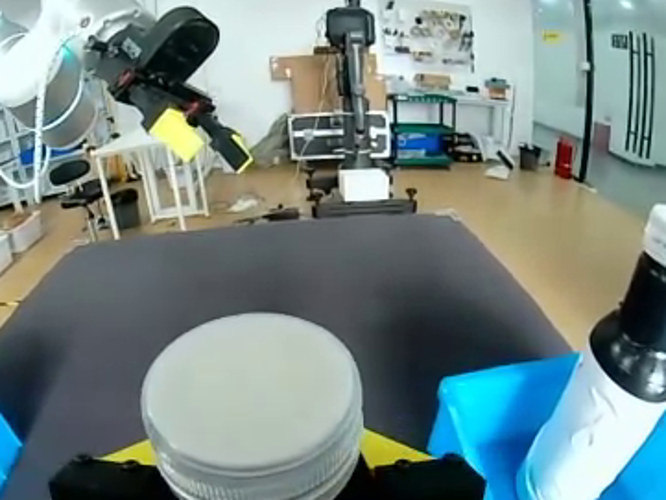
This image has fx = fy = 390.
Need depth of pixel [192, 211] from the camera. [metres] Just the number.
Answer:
2.84
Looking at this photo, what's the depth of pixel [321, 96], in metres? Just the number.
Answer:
3.65
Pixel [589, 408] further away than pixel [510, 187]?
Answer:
No
